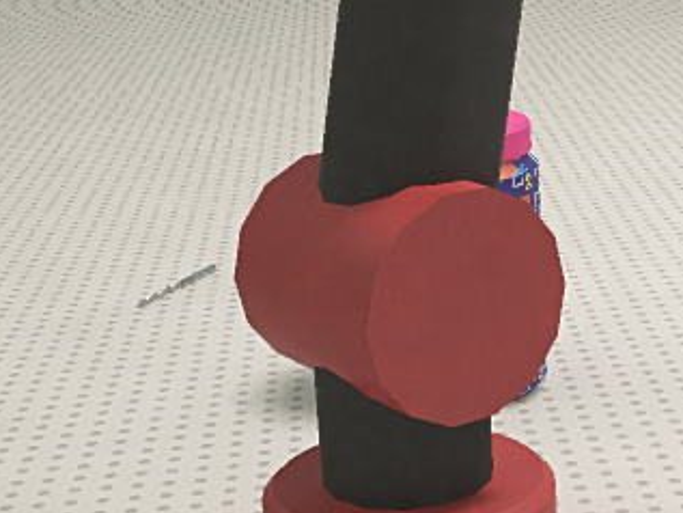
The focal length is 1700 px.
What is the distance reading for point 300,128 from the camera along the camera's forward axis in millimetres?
1374

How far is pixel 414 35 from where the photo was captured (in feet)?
1.73

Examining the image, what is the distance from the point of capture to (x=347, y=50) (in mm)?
543

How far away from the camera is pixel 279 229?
56.4 centimetres

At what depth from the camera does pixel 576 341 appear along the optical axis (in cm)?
81.9

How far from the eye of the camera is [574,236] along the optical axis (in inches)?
39.56

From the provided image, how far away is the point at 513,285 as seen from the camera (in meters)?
0.54

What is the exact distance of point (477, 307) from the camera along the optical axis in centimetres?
53.6

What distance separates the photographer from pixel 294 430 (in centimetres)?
73.4
